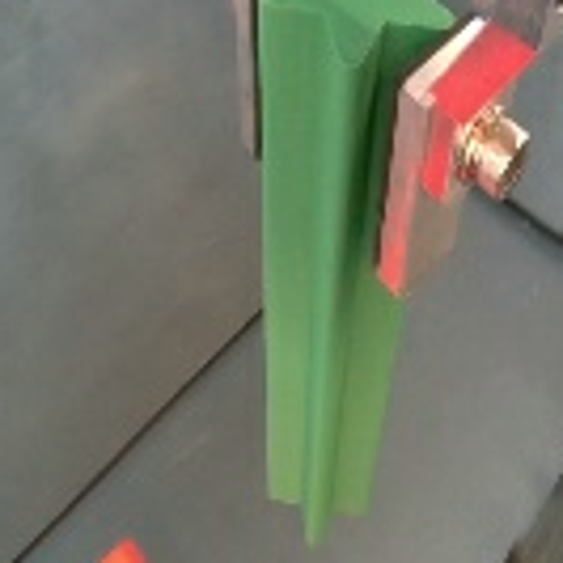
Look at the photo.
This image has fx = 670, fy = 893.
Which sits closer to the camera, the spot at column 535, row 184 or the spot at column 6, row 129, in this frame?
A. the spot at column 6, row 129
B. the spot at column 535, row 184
A
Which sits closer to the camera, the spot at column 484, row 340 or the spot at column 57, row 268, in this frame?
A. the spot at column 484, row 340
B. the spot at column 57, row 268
B
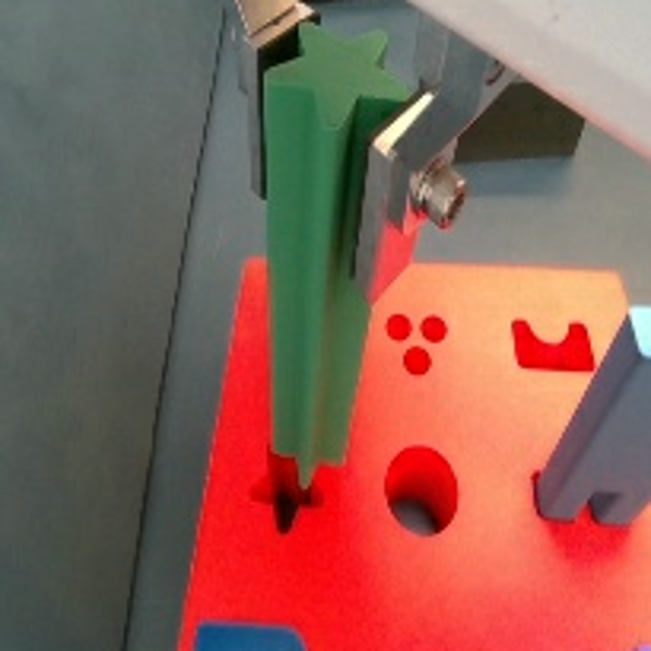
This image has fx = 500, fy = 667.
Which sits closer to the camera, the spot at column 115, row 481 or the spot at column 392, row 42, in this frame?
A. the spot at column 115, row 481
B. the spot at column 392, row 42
A
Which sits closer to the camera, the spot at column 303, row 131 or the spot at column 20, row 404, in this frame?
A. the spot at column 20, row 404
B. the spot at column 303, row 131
B
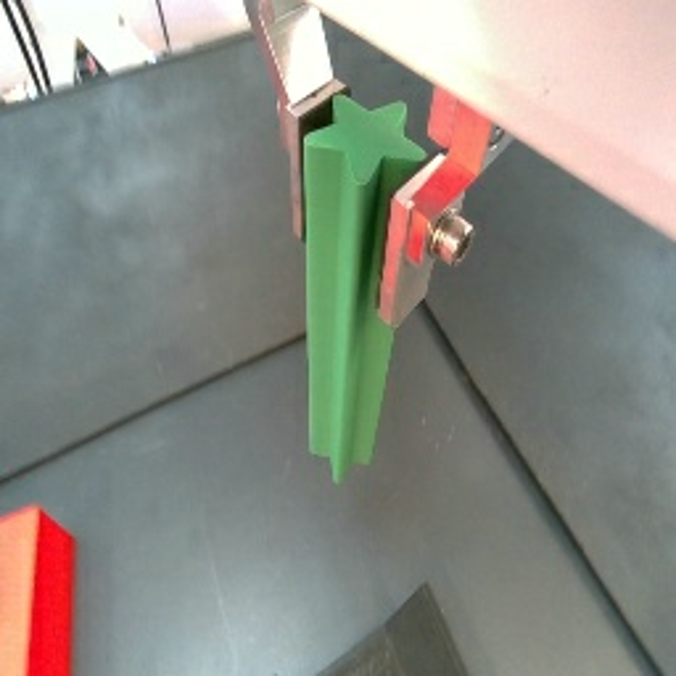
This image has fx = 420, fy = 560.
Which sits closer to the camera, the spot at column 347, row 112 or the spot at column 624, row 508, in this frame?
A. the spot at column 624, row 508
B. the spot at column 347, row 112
B
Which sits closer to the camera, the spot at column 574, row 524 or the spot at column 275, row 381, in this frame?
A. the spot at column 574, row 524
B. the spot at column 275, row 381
A
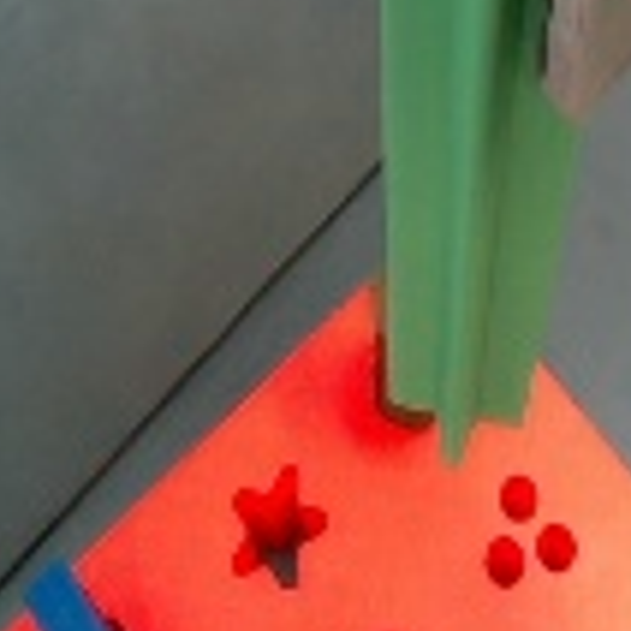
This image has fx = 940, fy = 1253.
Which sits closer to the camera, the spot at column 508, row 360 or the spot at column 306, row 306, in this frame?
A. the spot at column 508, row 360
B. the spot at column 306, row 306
A
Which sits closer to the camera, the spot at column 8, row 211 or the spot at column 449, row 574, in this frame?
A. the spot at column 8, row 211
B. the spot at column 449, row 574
B
